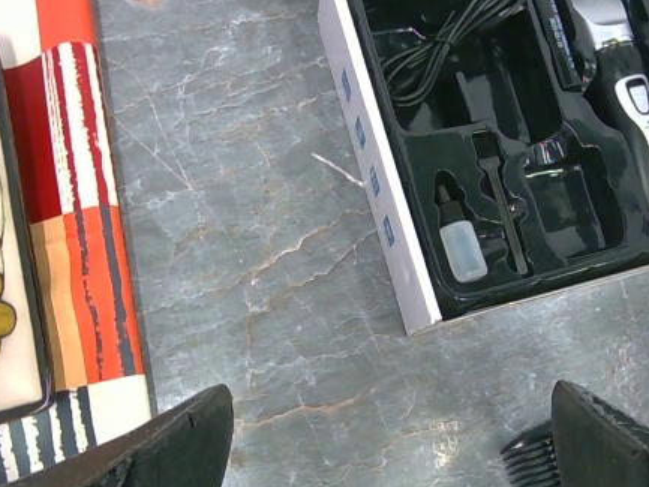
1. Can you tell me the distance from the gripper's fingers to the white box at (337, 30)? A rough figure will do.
25cm
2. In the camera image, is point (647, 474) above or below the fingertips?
below
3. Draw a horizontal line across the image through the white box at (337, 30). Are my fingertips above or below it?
below
